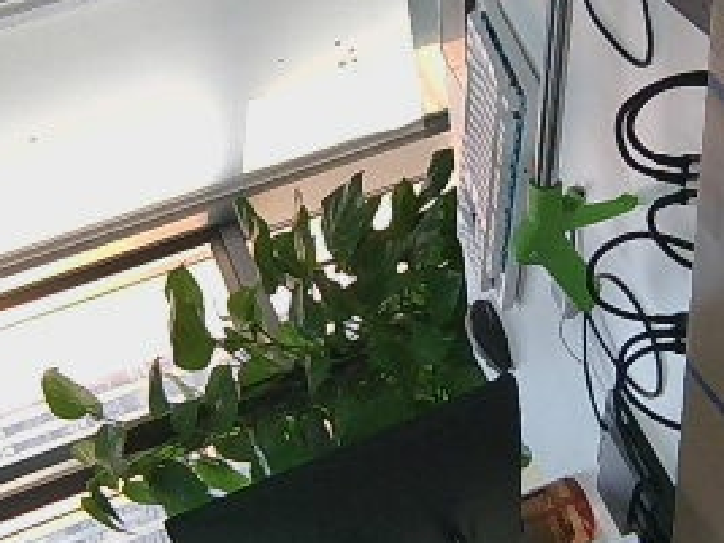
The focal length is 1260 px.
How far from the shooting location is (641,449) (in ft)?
4.007

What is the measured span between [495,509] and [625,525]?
186 mm

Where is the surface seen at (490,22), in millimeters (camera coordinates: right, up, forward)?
(123, 238, 1199)

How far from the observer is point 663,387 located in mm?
1079

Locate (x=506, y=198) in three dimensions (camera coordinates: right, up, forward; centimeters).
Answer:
(15.2, 7.7, 131.0)

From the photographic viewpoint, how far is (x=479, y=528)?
119.4 cm

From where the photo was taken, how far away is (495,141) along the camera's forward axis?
1.253 m

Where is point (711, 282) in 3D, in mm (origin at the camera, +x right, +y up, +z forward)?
(214, -7, 756)

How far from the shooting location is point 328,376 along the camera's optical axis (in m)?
3.138

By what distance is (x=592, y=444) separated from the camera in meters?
1.384

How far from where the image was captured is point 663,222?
34.97 inches

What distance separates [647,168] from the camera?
2.711 feet

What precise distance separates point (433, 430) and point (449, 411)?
22mm

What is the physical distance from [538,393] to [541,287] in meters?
0.215

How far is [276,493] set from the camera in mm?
1030
